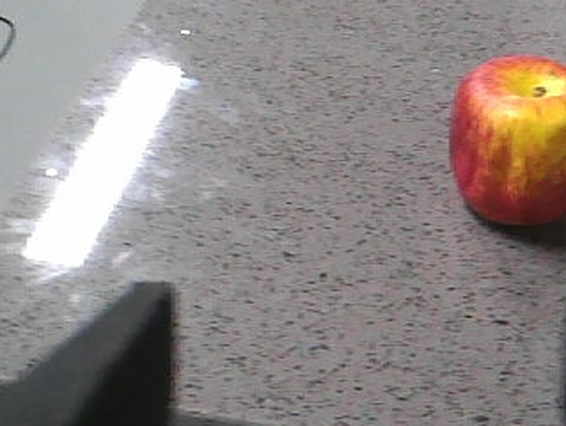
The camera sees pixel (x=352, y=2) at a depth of 551 millimeters.
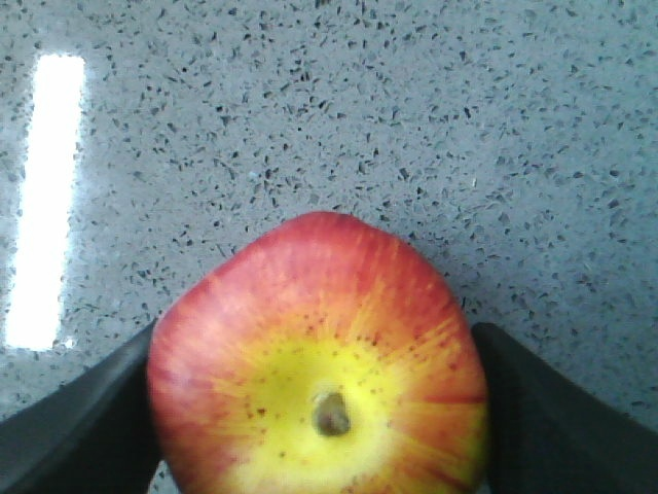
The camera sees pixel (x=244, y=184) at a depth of 155 millimeters.
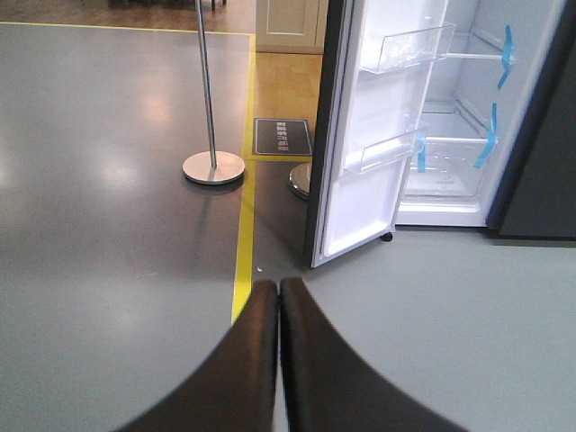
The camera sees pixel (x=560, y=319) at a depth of 1313 millimeters.
